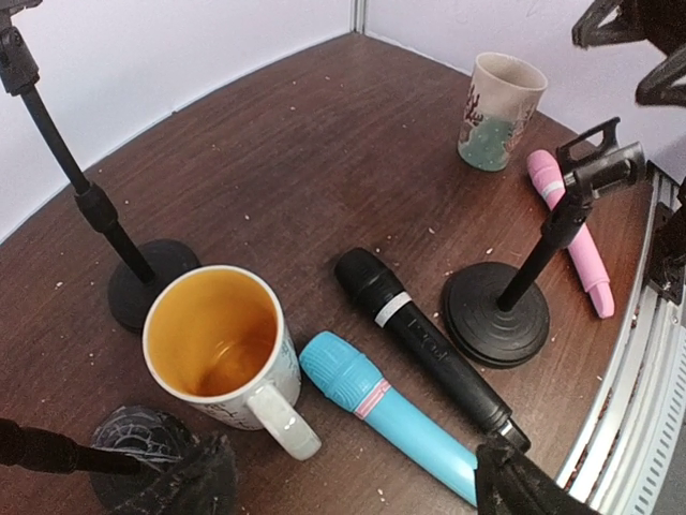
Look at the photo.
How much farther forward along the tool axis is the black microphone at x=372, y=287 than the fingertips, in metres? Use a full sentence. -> The along-axis distance from the fingertips to the black microphone at x=372, y=287 works out to 0.209 metres.
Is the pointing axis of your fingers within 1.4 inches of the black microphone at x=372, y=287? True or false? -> false
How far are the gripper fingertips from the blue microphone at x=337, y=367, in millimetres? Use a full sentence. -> Measured at the fingertips, my distance to the blue microphone at x=337, y=367 is 172 millimetres.
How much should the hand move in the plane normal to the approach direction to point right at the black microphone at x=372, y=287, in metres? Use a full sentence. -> Aligning the claw with the black microphone at x=372, y=287 in the gripper frame takes 0.014 metres right and 0.054 metres down.
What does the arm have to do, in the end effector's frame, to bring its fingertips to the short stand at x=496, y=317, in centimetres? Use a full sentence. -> In the end effector's own frame, reaching the short stand at x=496, y=317 takes a move of 13.1 centimetres right, 8.4 centimetres down and 20.7 centimetres forward.
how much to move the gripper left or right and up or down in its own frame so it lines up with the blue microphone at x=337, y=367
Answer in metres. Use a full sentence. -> Aligning the claw with the blue microphone at x=337, y=367 in the gripper's own frame takes 0.014 metres left and 0.089 metres down.
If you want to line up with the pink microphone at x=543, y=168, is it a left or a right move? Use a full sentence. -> Aligning the TCP with the pink microphone at x=543, y=168 requires a shift to the right.
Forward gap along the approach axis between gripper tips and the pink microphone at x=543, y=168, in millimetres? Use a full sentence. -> The approach-axis offset between the TCP and the pink microphone at x=543, y=168 is 366 millimetres.
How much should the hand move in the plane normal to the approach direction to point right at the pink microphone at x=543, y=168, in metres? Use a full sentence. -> The alignment correction needed for the pink microphone at x=543, y=168 in the gripper frame is 0.243 metres right and 0.035 metres up.
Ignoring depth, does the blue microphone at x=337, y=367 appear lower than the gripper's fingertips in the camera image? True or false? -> False.
